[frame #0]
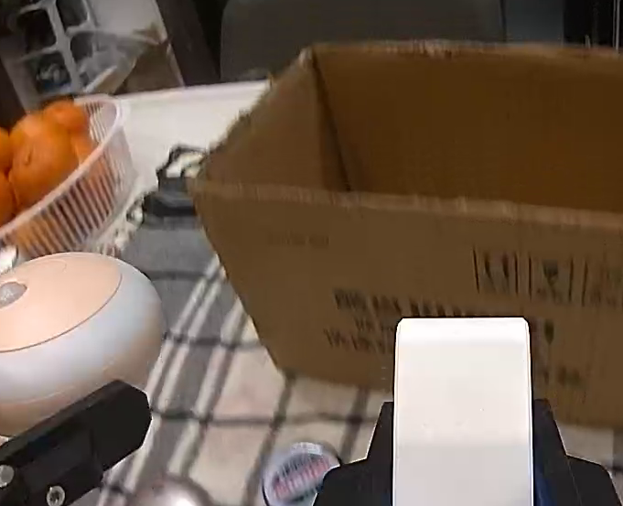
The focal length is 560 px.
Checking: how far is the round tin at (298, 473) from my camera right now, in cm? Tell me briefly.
Approximately 28.7 centimetres.
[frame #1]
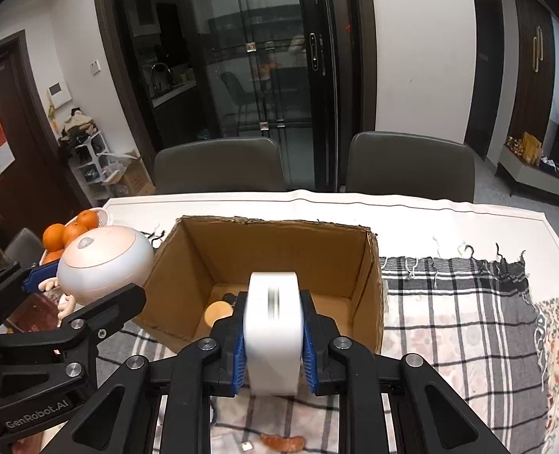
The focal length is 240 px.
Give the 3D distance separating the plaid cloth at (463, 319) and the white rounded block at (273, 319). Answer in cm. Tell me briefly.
Approximately 37.5 centimetres.
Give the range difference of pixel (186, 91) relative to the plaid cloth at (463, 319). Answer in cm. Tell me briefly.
Roughly 159.9 centimetres farther from the camera.
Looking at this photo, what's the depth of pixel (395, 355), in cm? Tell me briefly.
Around 26.8 centimetres.
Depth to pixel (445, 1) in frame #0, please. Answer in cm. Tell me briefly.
Around 58.1 centimetres.
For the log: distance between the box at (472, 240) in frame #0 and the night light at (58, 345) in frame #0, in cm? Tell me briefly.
Somewhere around 14.6 centimetres.
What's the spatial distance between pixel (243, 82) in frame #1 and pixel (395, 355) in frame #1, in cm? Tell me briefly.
Around 143.1 centimetres.
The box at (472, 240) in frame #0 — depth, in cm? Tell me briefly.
Maybe 20.2 centimetres.
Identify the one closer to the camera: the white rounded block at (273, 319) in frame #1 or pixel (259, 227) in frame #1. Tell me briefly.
The white rounded block at (273, 319) in frame #1 is closer to the camera.
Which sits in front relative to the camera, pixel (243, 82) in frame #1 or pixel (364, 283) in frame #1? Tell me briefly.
Looks like pixel (364, 283) in frame #1.
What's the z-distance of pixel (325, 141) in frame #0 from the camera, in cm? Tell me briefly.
The camera is 37.6 centimetres from pixel (325, 141) in frame #0.
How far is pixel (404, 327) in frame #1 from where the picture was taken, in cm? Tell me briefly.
That's 29.5 centimetres.
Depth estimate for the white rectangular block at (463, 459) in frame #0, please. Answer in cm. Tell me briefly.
Close to 8.8 centimetres.
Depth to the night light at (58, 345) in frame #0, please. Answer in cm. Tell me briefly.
13.0 centimetres.
